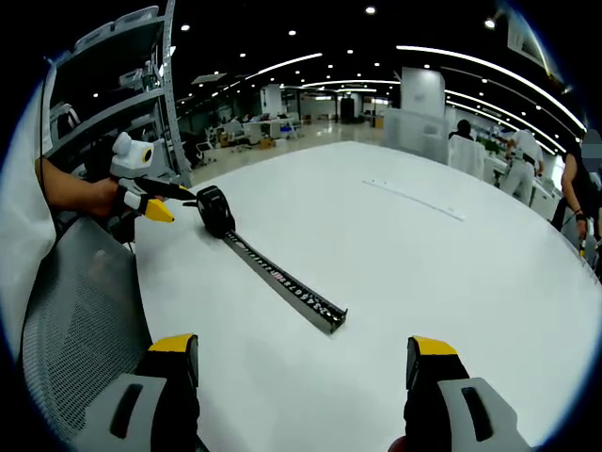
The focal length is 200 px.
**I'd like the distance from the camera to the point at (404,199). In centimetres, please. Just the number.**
41

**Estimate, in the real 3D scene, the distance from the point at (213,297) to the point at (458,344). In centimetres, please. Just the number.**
31

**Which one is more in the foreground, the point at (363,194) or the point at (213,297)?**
point at (213,297)

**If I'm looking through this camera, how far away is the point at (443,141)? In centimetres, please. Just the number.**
83

